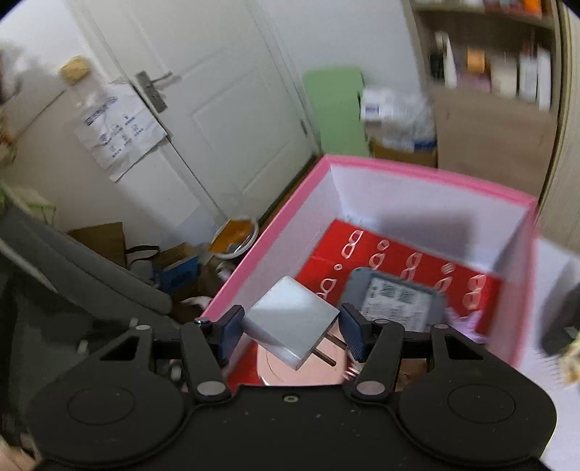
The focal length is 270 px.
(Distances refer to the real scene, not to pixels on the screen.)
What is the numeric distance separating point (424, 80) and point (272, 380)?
3.412 ft

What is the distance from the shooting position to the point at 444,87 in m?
0.711

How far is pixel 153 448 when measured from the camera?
3.6cm

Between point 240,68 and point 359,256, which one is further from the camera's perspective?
point 240,68

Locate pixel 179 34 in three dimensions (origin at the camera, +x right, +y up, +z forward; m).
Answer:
(-0.481, 0.936, 0.818)

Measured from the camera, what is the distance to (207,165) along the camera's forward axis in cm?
121.0

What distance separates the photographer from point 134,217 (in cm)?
100.9

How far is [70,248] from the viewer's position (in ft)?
1.933

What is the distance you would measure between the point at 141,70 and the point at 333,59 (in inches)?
38.35

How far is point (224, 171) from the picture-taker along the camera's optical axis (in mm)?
1294

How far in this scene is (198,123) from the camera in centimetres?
108.5

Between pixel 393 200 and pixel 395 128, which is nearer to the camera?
pixel 393 200

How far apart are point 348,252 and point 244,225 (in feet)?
3.009

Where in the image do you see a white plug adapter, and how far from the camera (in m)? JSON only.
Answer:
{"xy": [294, 321], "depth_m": 0.126}

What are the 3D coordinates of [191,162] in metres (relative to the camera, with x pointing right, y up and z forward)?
(-0.450, 0.401, 1.134)

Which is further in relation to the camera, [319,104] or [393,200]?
[319,104]

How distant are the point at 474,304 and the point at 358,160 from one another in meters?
0.180

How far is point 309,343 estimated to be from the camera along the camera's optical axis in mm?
120
